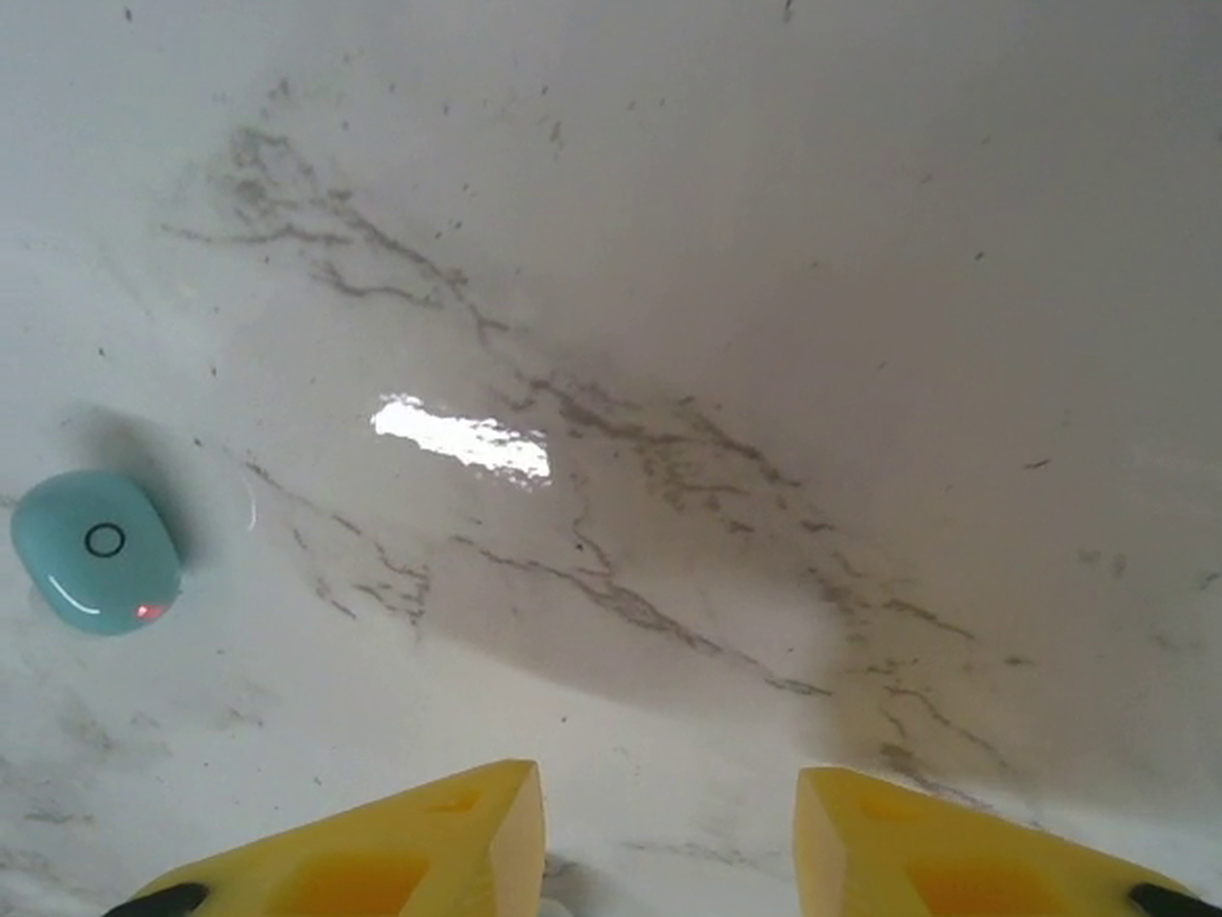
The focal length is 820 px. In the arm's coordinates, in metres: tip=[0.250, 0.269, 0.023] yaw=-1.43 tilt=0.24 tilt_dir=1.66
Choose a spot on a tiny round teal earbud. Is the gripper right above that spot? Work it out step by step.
Tiny round teal earbud: at (94, 543)
Where the gripper would land: (695, 730)
Offset right in the picture ≈ -0.070 m
Offset up in the picture ≈ 0.025 m
Picture right, in the arm's axes = (cos(yaw), sin(yaw)) = (cos(-1.43), sin(-1.43)) = (0.140, -0.990)
Picture up, in the arm's axes = (-sin(yaw), cos(yaw)) = (0.990, 0.140)
Move = offset right × picture right + offset up × picture up = -0.070 × (0.140, -0.990) + 0.025 × (0.990, 0.140) = (0.015, 0.073) m
Goal = tip + move = (0.250, 0.269) + (0.015, 0.073) = (0.265, 0.342) m
Length of the move = √(0.015² + 0.073²) = 0.075 m
Lined up (within 0.02 m)? 0.075 ≥ 0.02, so no
